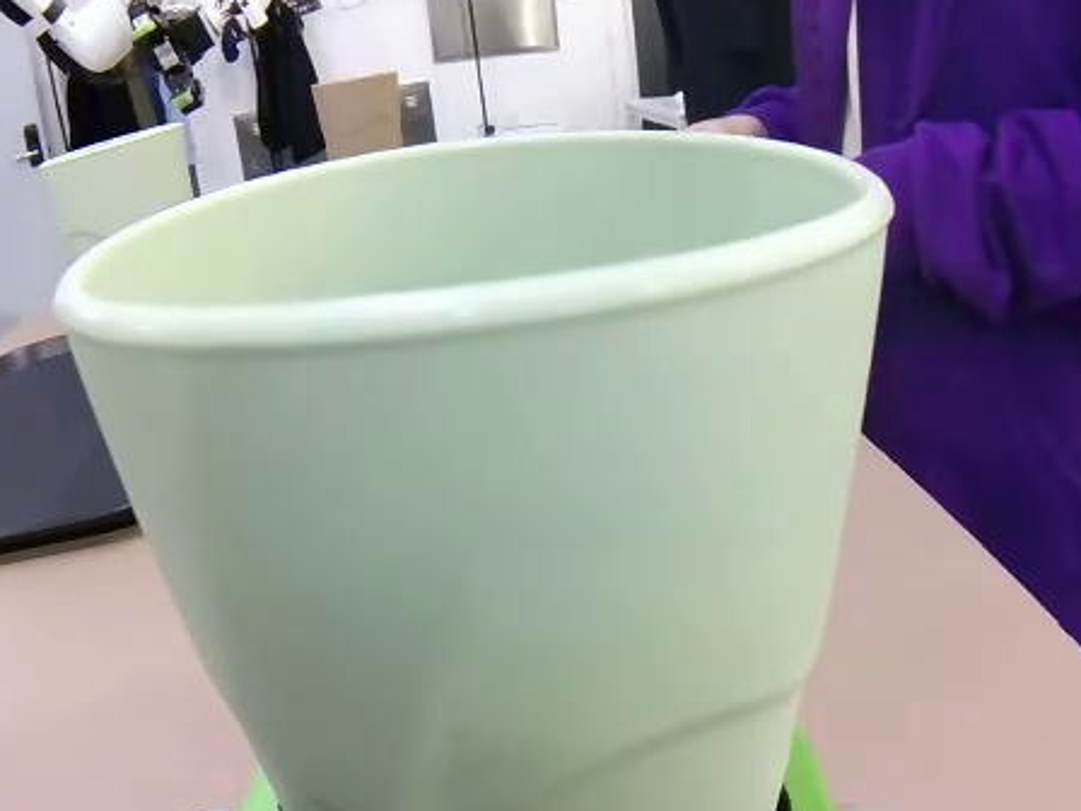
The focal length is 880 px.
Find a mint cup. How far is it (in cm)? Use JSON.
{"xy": [483, 428], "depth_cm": 5.5}
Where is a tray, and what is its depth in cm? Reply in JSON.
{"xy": [6, 471], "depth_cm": 43.2}
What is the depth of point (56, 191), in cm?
41.4
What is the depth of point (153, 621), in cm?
30.1
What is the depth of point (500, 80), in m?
3.838
